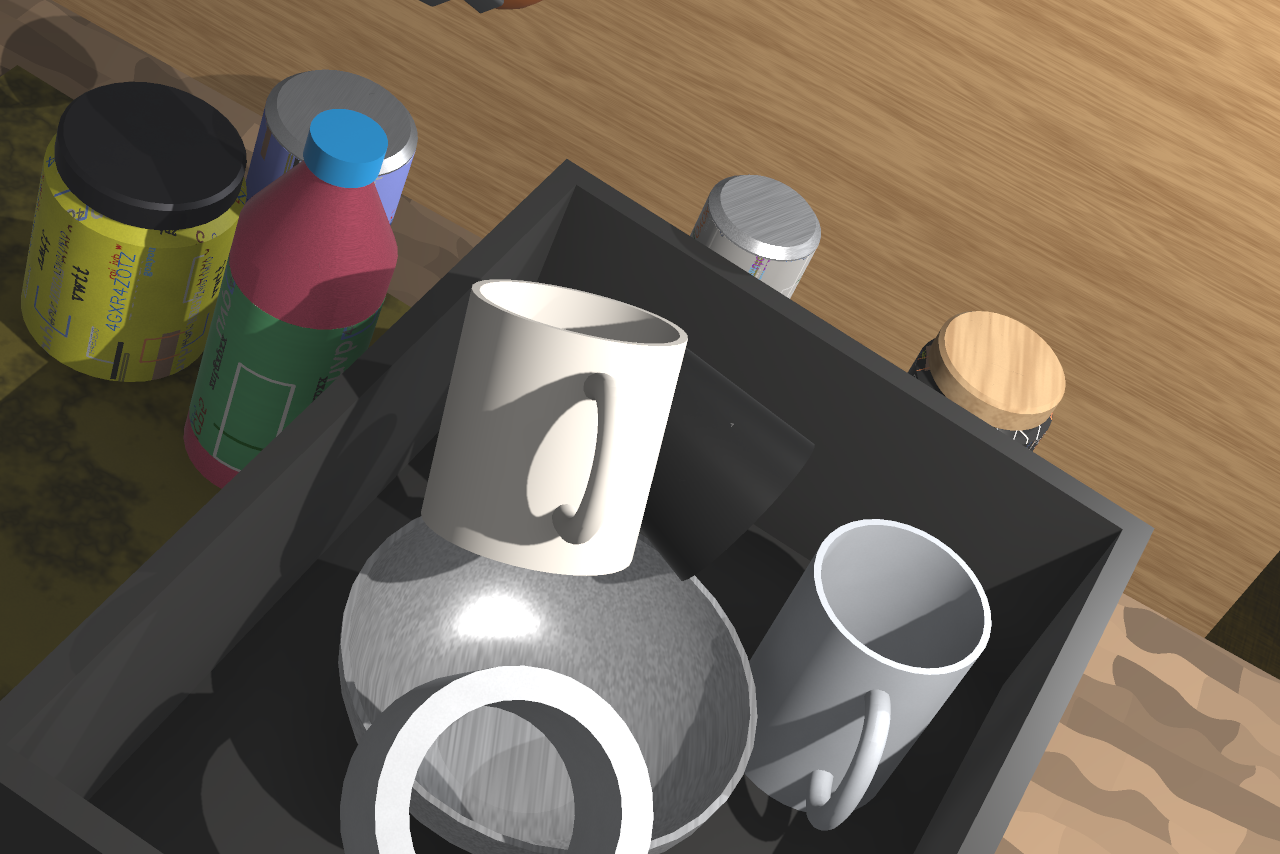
depth at the jar @ (132,231) (centimetres) = 87
the mug @ (851,684) distance from viewpoint (centimetres) = 85
lens-to-point at (485,351) distance (centimetres) = 78
